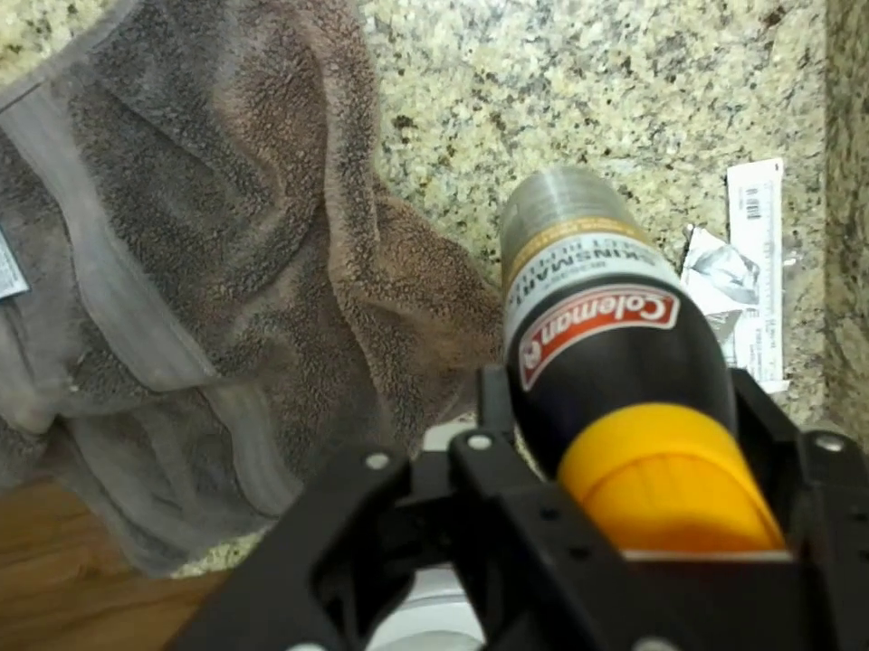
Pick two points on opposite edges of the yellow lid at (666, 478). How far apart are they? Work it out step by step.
Real span ~ 3.4 cm
Endpoints: (558, 478), (753, 478)
Apparent span = 753 - 558 = 195 px
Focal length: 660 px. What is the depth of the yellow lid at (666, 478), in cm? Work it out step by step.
Depth = focal length * real span / apparent span = 660 * 3.4 / 195 = 11.5 cm
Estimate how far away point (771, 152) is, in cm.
43.3
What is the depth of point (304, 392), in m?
0.427
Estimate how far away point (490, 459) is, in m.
0.118
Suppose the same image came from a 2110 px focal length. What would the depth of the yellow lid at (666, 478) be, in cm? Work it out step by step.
Depth = focal length * real span / apparent span = 2110 * 3.4 / 195 = 36.8 cm
